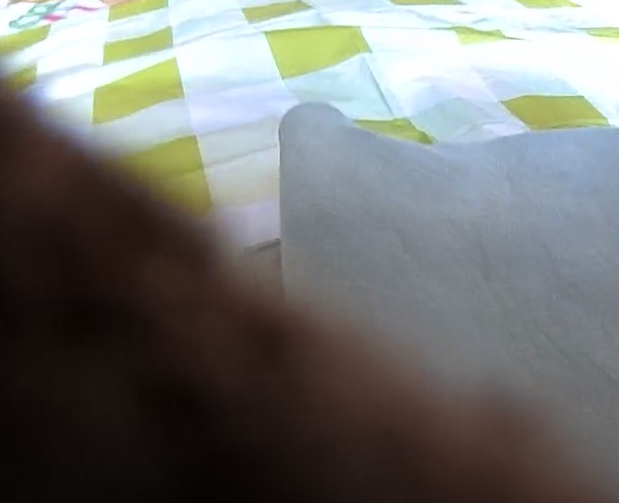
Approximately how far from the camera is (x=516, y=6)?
472mm

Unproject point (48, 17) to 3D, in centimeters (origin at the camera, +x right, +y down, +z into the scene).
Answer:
(-27.3, -24.5, 56.5)

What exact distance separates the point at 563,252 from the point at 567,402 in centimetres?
6.4

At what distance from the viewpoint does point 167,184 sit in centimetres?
26.0

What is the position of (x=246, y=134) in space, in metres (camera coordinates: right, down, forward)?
(-0.032, -0.058, 0.303)

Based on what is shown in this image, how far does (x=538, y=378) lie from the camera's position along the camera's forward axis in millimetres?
160

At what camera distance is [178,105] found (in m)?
0.340

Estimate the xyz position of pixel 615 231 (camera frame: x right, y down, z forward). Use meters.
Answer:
(0.110, -0.010, 0.207)

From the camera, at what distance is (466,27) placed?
16.26 inches

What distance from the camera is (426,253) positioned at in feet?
0.651

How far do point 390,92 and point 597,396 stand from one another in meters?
0.223

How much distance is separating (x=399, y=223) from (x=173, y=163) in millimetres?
129

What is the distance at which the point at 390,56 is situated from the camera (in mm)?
357

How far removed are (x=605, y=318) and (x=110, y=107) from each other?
293 millimetres

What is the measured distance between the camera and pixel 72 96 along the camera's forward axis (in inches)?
14.73

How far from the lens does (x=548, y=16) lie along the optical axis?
1.477 ft
